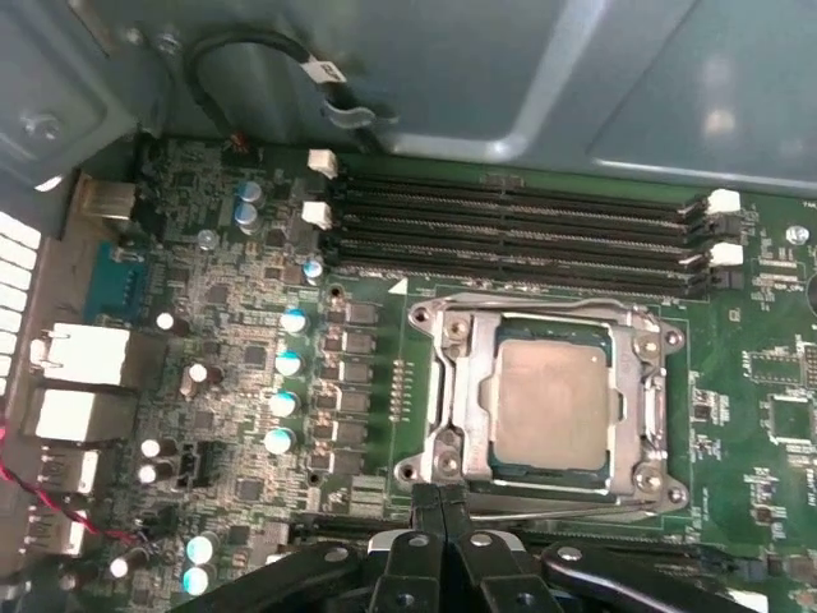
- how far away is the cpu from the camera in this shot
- Approx. 17.3 centimetres
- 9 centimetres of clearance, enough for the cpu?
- Yes
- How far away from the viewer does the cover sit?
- Approx. 17.4 centimetres
